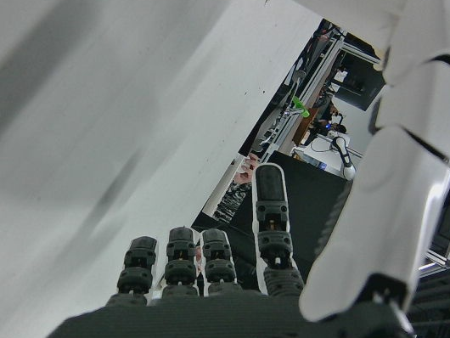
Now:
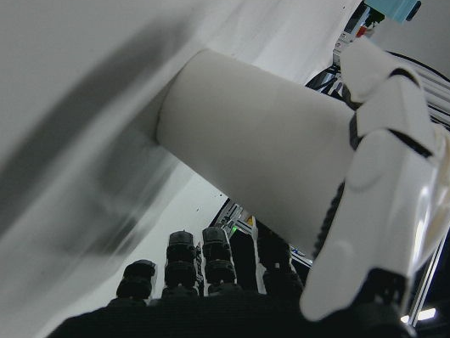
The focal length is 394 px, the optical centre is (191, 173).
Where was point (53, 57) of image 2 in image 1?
out of view
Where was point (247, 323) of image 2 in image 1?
on the gripper
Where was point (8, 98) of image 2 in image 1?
out of view
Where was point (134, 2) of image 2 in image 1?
out of view
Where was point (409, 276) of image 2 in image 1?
on the gripper
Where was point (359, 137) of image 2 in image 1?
on the gripper
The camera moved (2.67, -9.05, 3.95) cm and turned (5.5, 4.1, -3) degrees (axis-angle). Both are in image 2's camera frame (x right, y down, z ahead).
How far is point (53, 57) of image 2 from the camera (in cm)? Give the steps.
Same point in image 1: out of view, so can't triangulate
Estimated depth ≈ 10.2 cm
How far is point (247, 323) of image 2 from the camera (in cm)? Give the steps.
Same point in image 1: it moves with the camera, so can't triangulate
Estimated depth ≈ 9.2 cm
